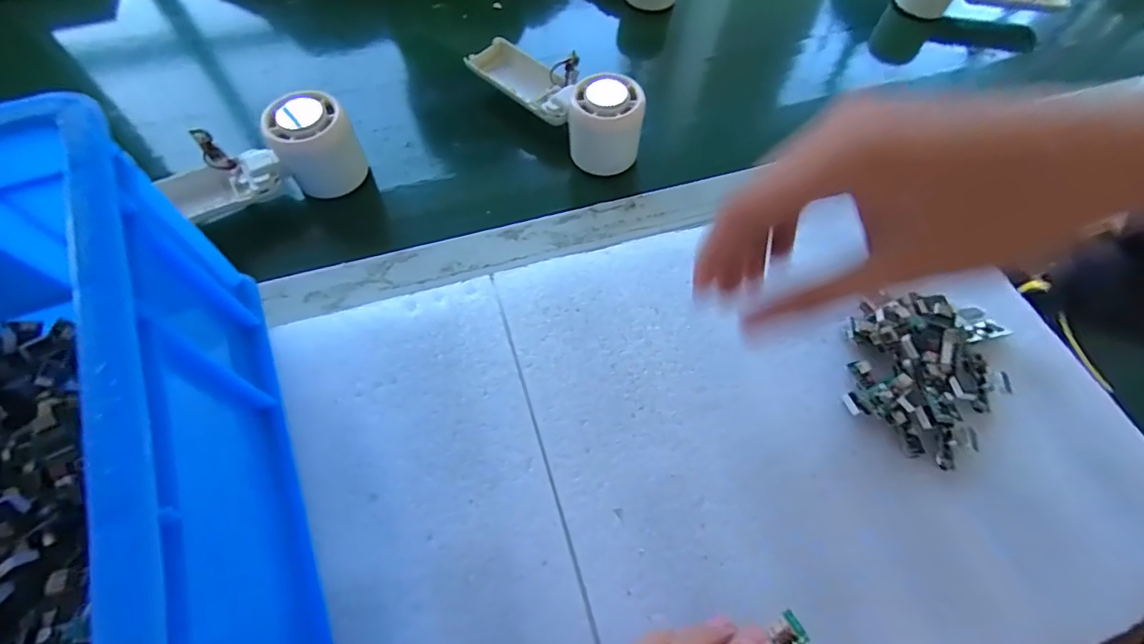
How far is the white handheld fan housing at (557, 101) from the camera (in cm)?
40.0
